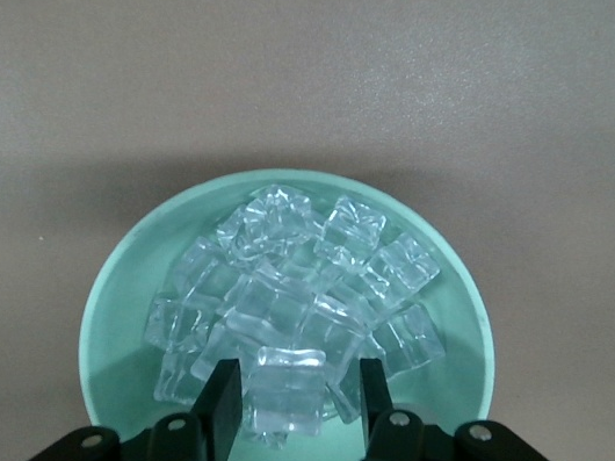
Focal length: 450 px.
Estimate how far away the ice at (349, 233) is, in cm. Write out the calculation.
Physical span ≈ 2.1 cm
Edge pixels: (326, 222), (375, 247)
Span in the image = sqrt((375 - 326)^2 + (247 - 222)^2) = 55 px
Distance = focal length * physical span / span in the image = 450 * 2.1 / 55 = 17.2 cm
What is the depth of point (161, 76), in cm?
18.5
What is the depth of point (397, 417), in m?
0.115
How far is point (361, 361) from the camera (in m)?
0.153
